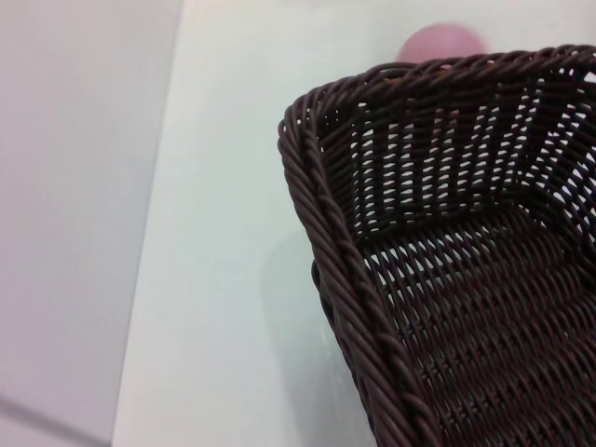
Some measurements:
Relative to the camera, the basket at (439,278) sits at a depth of 38 centimetres.
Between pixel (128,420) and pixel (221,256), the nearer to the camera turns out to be pixel (128,420).
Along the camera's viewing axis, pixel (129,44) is 46 centimetres out.
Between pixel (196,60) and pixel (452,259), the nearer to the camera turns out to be pixel (452,259).
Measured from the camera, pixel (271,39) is 55 centimetres away.
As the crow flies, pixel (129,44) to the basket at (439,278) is 31 centimetres.
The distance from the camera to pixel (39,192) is 33 centimetres.
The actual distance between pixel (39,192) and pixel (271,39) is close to 30 centimetres.
